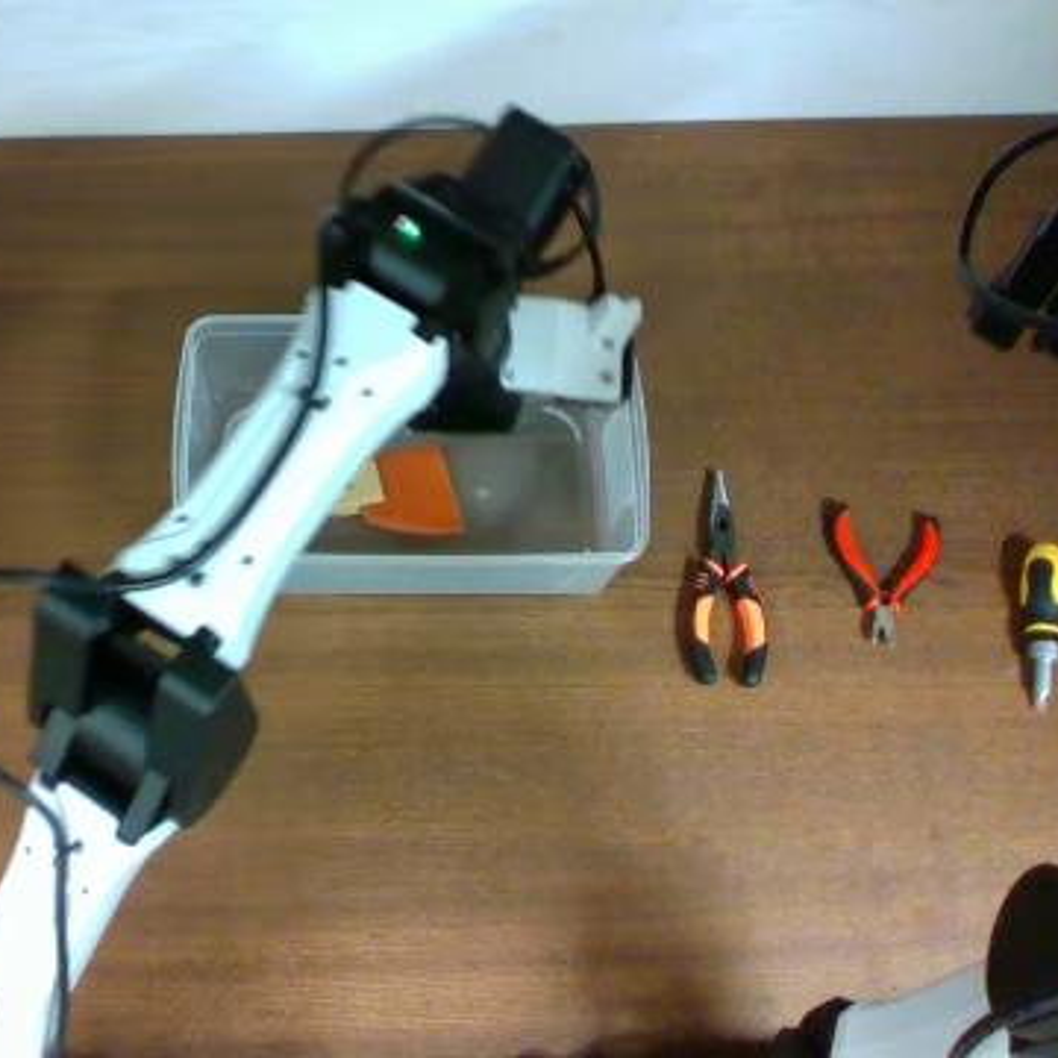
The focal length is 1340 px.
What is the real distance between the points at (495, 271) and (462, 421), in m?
0.182
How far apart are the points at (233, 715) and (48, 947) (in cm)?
16.4
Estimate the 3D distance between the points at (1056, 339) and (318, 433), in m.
0.331
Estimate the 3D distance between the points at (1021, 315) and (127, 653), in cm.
43.9
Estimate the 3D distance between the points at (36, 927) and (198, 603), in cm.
19.5
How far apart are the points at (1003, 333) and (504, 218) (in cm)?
23.7
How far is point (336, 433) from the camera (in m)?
0.569
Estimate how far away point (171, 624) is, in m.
0.542
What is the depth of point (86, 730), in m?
0.594
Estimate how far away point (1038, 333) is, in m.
0.602
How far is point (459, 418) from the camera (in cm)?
77.3
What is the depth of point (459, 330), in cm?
60.0
